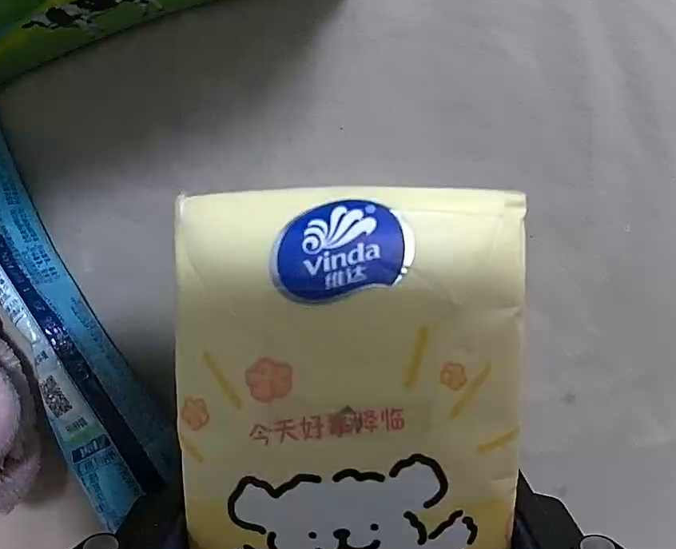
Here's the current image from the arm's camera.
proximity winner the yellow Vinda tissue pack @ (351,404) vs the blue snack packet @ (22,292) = The yellow Vinda tissue pack
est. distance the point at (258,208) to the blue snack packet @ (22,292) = 3.2 inches
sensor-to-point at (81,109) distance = 4.7 inches
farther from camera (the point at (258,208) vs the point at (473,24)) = The point at (473,24)
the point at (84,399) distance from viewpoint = 4.3 inches
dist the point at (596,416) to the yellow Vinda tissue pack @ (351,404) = 3.3 inches
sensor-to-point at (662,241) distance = 4.7 inches
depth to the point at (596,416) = 4.7 inches
